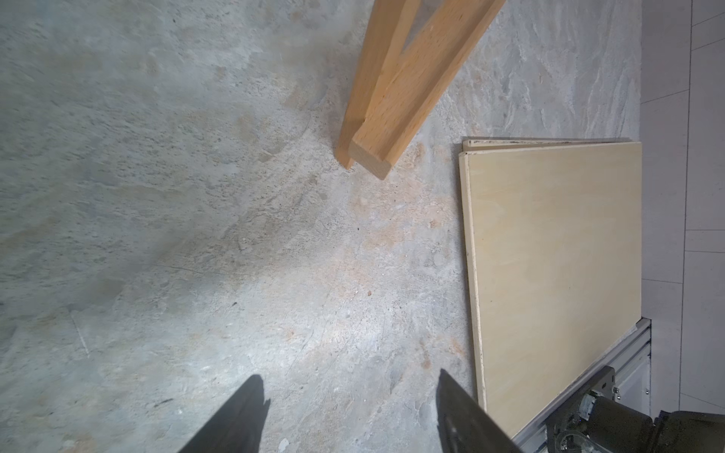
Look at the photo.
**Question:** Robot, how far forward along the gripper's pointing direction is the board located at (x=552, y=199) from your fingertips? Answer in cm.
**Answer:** 24.5 cm

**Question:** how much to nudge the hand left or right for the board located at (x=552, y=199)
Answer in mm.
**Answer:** Right by 255 mm

